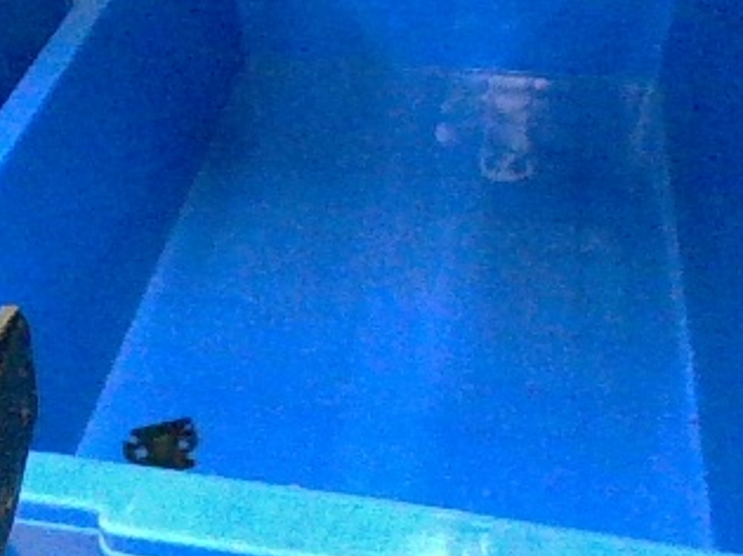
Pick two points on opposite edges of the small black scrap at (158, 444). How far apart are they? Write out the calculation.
Actual size ≈ 3.8 cm
Edge pixels: (123, 444), (196, 444)
Size in pixels = 196 - 123 = 73 px
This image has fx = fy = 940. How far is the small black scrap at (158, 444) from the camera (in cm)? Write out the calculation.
Depth = focal length · actual size / size in pixels = 940 · 3.8 / 73 = 48.9 cm
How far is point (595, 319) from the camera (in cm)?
54.2
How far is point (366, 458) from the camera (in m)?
0.475
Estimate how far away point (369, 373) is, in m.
0.518
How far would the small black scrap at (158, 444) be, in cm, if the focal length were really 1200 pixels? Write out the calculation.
Depth = focal length · actual size / size in pixels = 1200 · 3.8 / 73 = 62.5 cm
